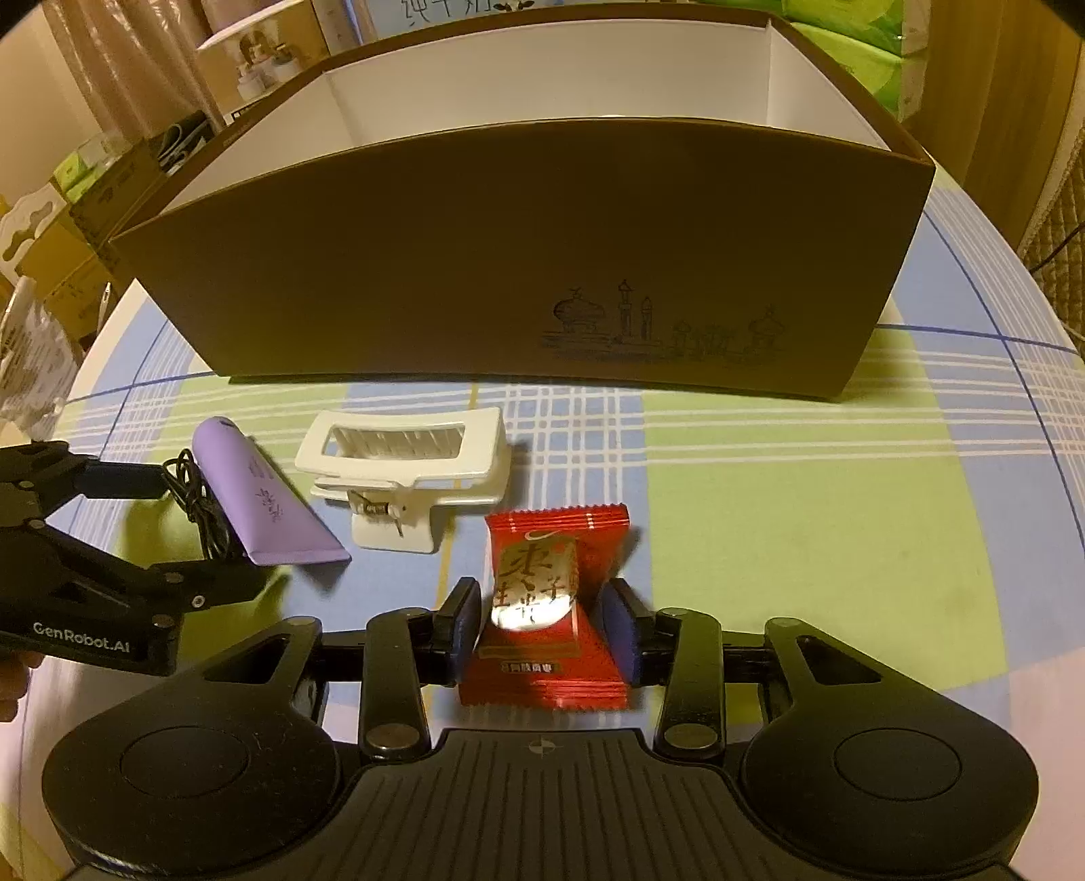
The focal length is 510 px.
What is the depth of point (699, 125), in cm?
10.7
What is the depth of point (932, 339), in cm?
20.1
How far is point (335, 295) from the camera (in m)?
0.189
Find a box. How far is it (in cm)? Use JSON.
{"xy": [683, 203], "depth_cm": 13.1}
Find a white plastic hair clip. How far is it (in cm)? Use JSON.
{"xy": [390, 466], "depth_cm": 18.0}
